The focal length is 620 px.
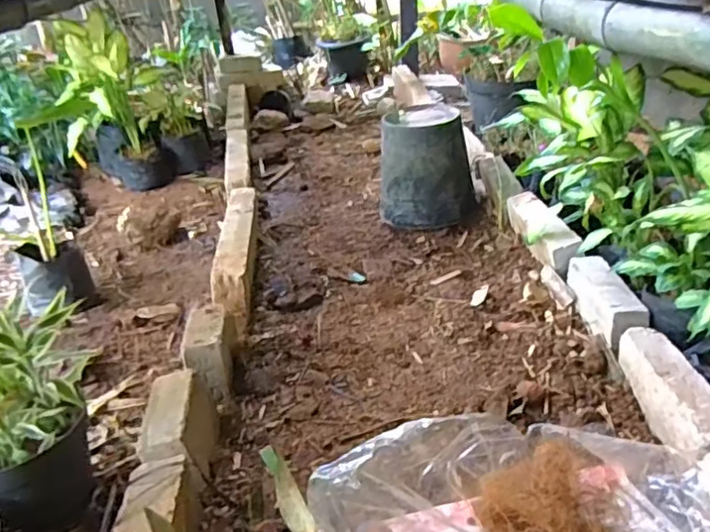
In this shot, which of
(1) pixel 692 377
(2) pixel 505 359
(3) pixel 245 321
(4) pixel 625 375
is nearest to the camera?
(1) pixel 692 377

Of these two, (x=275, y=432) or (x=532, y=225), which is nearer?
(x=275, y=432)

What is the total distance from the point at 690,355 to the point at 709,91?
0.516m

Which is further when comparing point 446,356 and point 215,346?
point 446,356

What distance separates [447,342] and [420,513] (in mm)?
609

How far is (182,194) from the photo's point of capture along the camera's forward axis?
8.099ft

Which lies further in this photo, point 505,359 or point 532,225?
point 532,225

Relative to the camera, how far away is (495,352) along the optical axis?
1356mm

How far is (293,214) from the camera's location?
211.6 cm

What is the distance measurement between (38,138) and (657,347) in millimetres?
2379

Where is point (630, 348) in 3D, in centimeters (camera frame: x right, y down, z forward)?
(51.9, 15.5, 112.1)

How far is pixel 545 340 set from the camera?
1.327 metres

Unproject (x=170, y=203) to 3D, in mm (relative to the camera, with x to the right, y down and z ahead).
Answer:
(-702, -241, 2448)

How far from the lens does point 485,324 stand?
4.757 ft

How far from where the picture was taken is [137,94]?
2.544 m

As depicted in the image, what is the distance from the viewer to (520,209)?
172.2 centimetres

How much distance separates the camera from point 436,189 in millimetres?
1887

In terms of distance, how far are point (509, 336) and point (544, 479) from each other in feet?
1.847

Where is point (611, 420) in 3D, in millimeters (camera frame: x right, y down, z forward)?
(476, 287, 1107)

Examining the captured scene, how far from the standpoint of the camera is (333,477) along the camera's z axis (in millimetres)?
813

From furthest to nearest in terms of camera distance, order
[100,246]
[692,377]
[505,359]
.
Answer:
1. [100,246]
2. [505,359]
3. [692,377]

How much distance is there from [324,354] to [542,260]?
629 mm

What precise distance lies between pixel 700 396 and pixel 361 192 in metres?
1.484
